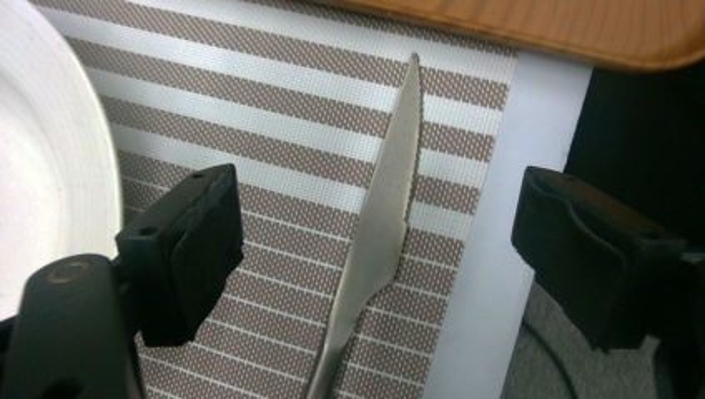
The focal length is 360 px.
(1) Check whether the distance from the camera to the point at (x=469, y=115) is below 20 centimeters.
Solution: yep
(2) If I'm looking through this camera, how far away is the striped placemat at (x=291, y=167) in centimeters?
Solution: about 16.1 centimeters
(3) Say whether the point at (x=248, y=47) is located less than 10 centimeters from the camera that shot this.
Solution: nope
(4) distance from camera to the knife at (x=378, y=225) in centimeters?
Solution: about 15.6 centimeters
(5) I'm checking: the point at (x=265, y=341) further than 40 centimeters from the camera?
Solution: nope
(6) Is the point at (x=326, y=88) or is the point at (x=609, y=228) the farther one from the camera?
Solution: the point at (x=326, y=88)
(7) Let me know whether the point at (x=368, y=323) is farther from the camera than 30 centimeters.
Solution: nope
